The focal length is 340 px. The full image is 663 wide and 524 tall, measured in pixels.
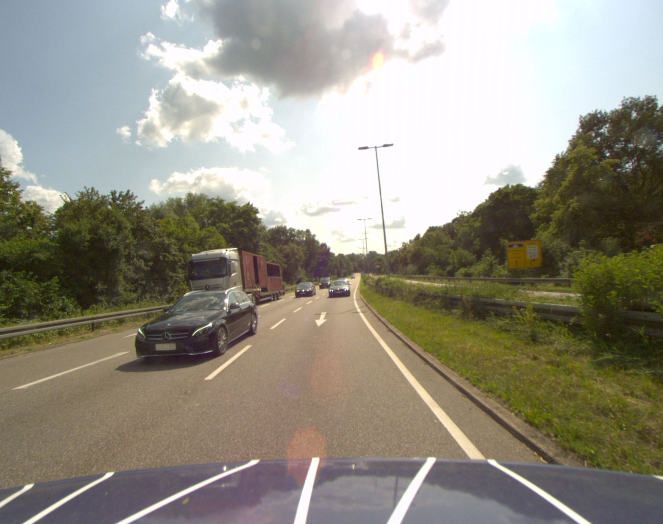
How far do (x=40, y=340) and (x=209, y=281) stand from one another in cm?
852

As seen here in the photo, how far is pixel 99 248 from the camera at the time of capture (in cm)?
1749

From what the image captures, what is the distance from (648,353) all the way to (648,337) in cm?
24

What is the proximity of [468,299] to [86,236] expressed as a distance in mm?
17739

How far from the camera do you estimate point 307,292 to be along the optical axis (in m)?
33.4

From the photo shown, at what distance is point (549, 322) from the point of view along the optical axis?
6.32m

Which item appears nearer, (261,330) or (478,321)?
(478,321)

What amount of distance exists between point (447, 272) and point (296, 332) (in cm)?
5078

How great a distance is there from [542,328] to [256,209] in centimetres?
5028

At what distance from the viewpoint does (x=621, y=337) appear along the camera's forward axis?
4.79 metres

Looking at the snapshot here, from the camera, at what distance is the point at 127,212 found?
22385 mm

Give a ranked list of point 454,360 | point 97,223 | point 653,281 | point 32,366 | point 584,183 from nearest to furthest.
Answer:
1. point 653,281
2. point 454,360
3. point 32,366
4. point 97,223
5. point 584,183

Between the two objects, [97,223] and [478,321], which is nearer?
[478,321]

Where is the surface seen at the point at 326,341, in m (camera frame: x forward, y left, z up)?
(9.21, 0.17, -2.18)

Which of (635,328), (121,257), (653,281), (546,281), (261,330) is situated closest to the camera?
(653,281)

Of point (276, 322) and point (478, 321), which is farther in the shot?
point (276, 322)

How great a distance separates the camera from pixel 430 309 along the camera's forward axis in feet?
39.9

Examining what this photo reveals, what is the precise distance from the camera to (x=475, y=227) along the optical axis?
70796 mm

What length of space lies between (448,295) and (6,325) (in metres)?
14.8

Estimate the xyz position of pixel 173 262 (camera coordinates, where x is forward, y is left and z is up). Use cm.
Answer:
(2640, 1249, -9)

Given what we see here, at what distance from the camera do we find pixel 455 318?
999 centimetres

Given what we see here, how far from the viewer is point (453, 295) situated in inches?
434

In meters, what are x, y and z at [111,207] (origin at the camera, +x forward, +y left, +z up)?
(21.49, 14.07, 3.40)
